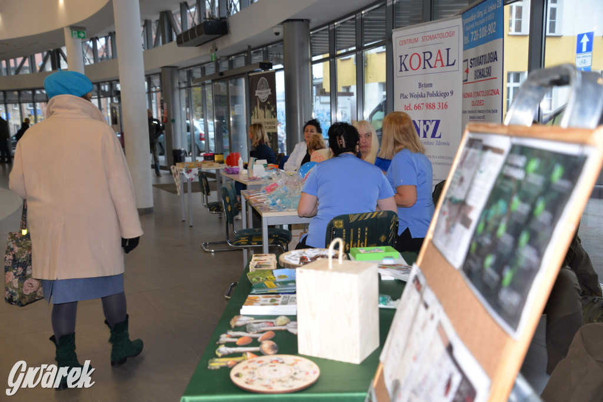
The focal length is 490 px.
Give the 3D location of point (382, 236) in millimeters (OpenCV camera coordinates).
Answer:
(461, 201, 2801)

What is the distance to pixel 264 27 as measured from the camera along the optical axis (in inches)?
354

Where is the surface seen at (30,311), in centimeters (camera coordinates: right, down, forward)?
(-213, 87, 386)

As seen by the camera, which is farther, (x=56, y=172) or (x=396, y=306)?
(x=56, y=172)

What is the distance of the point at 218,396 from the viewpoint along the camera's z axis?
109cm

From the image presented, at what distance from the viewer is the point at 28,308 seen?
12.9 feet

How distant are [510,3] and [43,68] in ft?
70.7

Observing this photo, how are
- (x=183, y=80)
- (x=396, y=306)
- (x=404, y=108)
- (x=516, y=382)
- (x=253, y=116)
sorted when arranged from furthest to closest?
(x=183, y=80) → (x=253, y=116) → (x=404, y=108) → (x=396, y=306) → (x=516, y=382)

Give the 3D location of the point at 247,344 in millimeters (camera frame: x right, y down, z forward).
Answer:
(-147, 386, 1326)

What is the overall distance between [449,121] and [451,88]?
294 mm

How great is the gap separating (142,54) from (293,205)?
5239 mm

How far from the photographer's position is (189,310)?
3764mm

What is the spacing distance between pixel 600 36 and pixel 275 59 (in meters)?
8.07

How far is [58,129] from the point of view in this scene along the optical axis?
2393mm

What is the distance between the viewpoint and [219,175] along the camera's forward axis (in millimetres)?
7938

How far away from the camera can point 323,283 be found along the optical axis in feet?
3.76

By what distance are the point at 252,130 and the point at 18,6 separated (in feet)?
37.8

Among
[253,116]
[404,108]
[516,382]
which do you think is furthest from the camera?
[253,116]

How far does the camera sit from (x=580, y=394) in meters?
1.45

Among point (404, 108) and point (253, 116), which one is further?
point (253, 116)

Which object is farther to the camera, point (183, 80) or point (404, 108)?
point (183, 80)

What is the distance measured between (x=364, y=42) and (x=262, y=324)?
6.83 meters

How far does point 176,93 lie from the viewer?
15008mm
